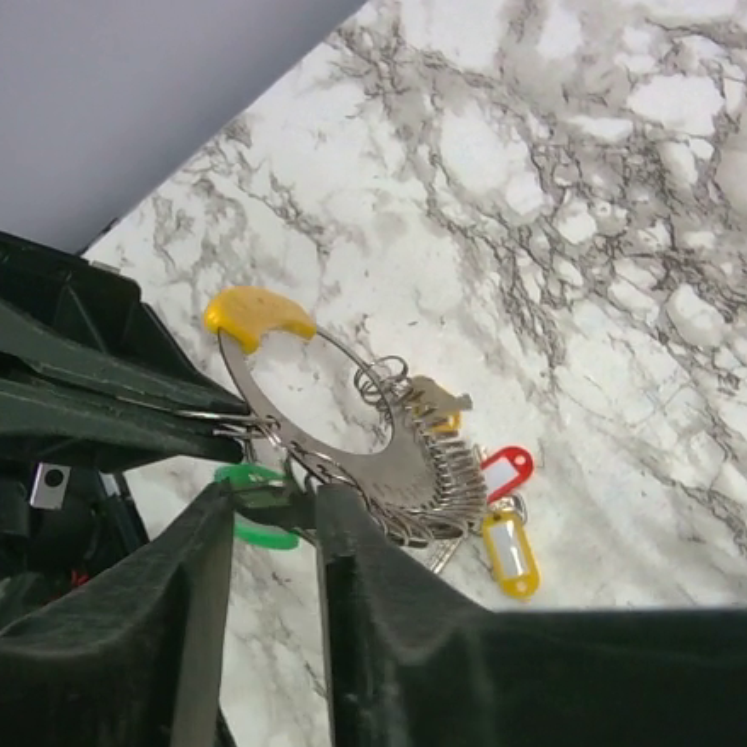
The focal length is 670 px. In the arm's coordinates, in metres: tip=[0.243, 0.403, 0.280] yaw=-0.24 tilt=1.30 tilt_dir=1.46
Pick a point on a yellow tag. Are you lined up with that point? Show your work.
Yellow tag: at (513, 560)
Spot straight below the gripper: (295, 504)
Offset right in the image ≈ 0.015 m
Offset up in the image ≈ 0.022 m, after correcting for the viewing angle (in raw pixels, the point is below the landing spot)
Image right, in the arm's axes = (cos(yaw), sin(yaw)) = (cos(-0.24), sin(-0.24)) = (0.971, -0.238)
Image up, in the arm's axes = (-sin(yaw), cos(yaw)) = (0.238, 0.971)
Move = offset right · image right + offset up · image up = 0.015 · (0.971, -0.238) + 0.022 · (0.238, 0.971) = (0.020, 0.018) m
Target = tip + move = (0.243, 0.403) + (0.020, 0.018) = (0.263, 0.421) m
Distance to move = √(0.020² + 0.018²) = 0.027 m
Lined up (within 0.02 m)? 0.027 ≥ 0.02, so no
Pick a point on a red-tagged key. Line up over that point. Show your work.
Red-tagged key: at (509, 467)
Spot straight below the gripper: (295, 504)
Offset right in the image ≈ 0.021 m
Offset up in the image ≈ 0.076 m
Image right, in the arm's axes = (cos(yaw), sin(yaw)) = (cos(-0.24), sin(-0.24)) = (0.971, -0.238)
Image up, in the arm's axes = (-sin(yaw), cos(yaw)) = (0.238, 0.971)
Move = offset right · image right + offset up · image up = 0.021 · (0.971, -0.238) + 0.076 · (0.238, 0.971) = (0.038, 0.069) m
Target = tip + move = (0.243, 0.403) + (0.038, 0.069) = (0.281, 0.472) m
Distance to move = √(0.038² + 0.069²) = 0.079 m
Lined up already (within 0.02 m)? 0.079 ≥ 0.02, so no
